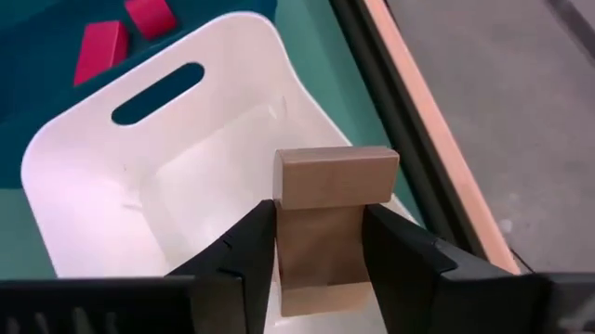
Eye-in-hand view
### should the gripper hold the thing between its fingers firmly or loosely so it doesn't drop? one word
firmly

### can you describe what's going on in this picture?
a black two-fingered gripper is holding something tan and blocky over a white tray with a slot handle. two red blocks sit off to the upper left on a teal surface. a plain grey area is visible on the right.

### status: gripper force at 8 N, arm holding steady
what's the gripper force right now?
8 N

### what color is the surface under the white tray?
teal green

### Along the viewing direction, how far away is point (19,212) in m? Answer in JSON.
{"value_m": 0.223}

